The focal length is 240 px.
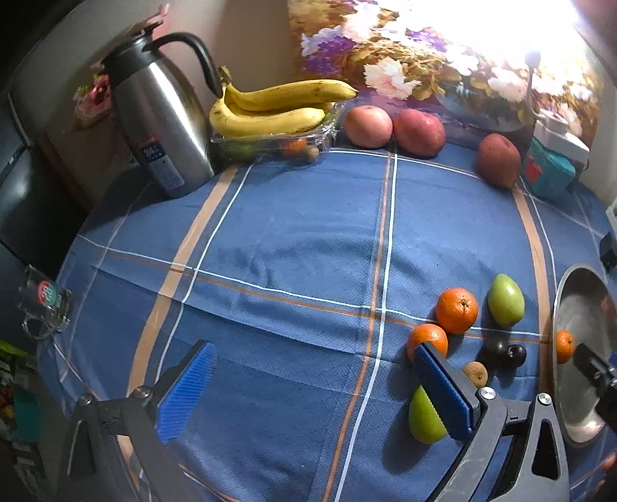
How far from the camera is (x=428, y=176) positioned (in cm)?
26.8

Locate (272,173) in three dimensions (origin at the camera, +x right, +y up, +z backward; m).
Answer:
(-0.055, 0.135, -0.302)

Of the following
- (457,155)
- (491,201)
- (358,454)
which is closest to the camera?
(358,454)

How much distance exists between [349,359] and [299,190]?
0.665 ft

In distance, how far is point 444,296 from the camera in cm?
17.7

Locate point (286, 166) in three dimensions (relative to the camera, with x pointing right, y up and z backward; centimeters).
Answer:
(-3.5, 14.7, -30.5)

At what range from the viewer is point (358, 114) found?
10.66 inches

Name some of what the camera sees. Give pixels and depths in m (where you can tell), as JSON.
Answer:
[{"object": "orange", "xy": [427, 337]}, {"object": "steel jug", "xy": [162, 123], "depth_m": 0.215}, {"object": "green fruit", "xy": [424, 421], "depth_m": 0.129}, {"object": "blue cloth", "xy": [292, 231], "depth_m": 0.251}]

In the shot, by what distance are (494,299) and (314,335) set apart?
0.561 ft

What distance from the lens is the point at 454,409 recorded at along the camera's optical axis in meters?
0.065

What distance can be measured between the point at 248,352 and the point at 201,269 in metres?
0.110

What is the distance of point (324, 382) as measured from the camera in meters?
0.180

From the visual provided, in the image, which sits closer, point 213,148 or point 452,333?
point 452,333

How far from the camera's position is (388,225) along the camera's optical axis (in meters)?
0.241

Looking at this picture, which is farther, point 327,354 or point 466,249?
point 466,249

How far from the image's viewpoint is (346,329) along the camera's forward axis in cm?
19.6

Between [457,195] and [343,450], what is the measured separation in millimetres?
305

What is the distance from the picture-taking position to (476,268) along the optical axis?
20.4 centimetres
